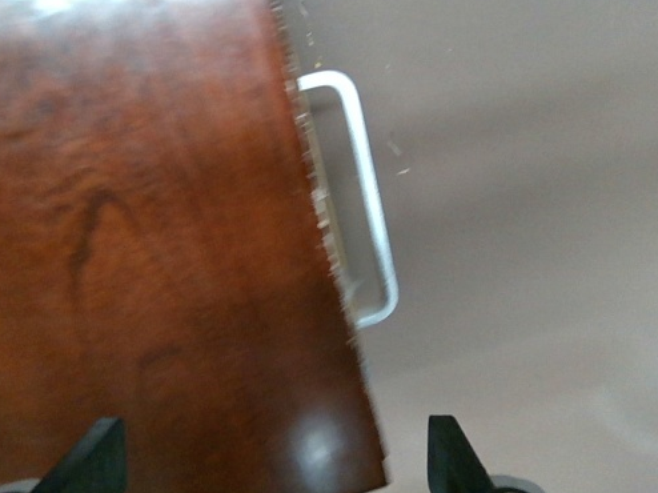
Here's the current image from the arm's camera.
left/right shift for the handle @ <336, 80> ... right 3.3 centimeters
the handle @ <336, 80> forward distance from tips along the gripper's axis ... 29.6 centimeters
the handle @ <336, 80> vertical offset from gripper line, gripper frame ... up 16.9 centimeters
